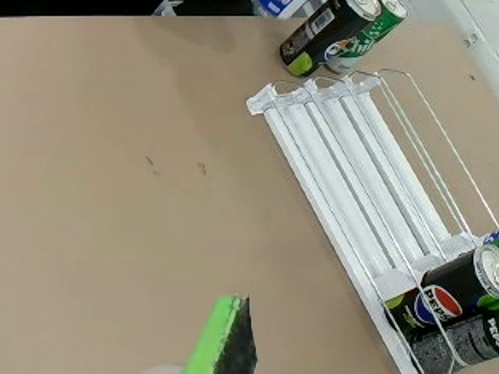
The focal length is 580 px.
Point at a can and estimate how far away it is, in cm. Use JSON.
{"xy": [344, 15], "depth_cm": 67.5}
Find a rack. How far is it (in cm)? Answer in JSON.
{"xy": [383, 202], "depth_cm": 71.1}
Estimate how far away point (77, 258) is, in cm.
42.1
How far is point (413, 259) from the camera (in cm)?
69.6
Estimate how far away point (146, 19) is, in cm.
60.4
